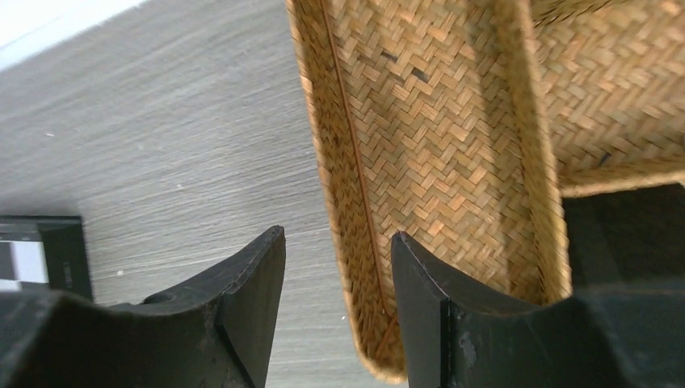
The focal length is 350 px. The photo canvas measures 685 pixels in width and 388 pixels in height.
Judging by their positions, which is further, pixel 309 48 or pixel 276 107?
pixel 276 107

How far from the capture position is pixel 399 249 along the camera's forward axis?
0.120 metres

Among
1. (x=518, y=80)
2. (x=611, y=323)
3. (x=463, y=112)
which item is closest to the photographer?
(x=611, y=323)

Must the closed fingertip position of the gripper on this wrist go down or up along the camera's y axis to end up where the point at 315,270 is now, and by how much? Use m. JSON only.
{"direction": "down", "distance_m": 0.039}

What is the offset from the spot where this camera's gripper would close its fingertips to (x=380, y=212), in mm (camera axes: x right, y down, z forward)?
(27, -5, 87)

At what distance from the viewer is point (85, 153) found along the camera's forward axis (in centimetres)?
31.3

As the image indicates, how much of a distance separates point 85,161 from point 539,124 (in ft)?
1.182

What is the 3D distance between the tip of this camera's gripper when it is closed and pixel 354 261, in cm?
6.1

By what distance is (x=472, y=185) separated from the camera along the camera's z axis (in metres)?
0.218

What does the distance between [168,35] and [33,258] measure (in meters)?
0.224

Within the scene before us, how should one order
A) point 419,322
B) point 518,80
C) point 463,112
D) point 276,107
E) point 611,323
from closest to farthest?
point 611,323
point 419,322
point 518,80
point 463,112
point 276,107

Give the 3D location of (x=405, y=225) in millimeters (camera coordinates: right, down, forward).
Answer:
(40, 20, 234)

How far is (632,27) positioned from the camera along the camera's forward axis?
18.7cm

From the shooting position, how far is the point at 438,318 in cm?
7.3

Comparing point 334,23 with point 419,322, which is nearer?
point 419,322

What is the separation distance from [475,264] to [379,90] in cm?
12.9

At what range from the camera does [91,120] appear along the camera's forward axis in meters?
0.306

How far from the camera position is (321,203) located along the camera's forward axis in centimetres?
25.1

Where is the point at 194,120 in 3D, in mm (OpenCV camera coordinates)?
(-118, -59, 274)

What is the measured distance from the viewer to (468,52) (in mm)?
211

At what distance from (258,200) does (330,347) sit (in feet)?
0.409

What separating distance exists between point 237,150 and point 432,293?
220 millimetres

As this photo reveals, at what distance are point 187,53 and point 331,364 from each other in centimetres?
26.3

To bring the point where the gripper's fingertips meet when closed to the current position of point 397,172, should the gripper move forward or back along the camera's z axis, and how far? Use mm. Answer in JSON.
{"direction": "forward", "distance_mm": 81}

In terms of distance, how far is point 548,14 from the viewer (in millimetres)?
195

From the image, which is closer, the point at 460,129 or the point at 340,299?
the point at 460,129

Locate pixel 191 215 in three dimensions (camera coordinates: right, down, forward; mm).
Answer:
(-126, 17, 286)
